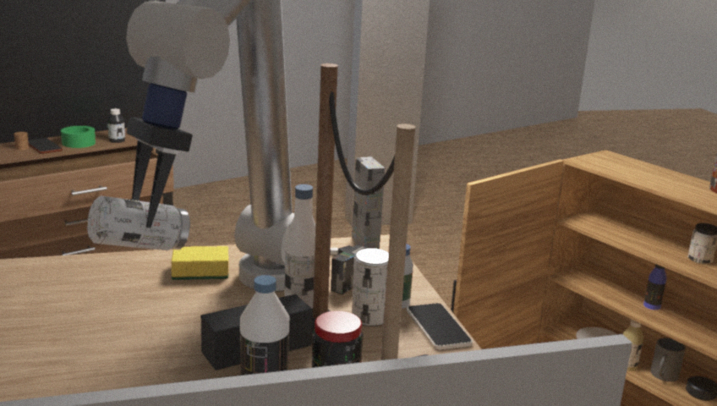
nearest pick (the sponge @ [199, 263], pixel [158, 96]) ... Pixel [158, 96]
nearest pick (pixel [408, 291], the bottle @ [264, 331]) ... The bottle @ [264, 331]
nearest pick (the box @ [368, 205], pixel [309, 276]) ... Pixel [309, 276]
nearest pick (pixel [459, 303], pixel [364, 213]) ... Pixel [364, 213]
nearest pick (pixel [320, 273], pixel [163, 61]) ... Pixel [163, 61]
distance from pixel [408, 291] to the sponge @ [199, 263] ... 0.40 meters
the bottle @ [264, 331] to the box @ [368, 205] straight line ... 0.60 meters
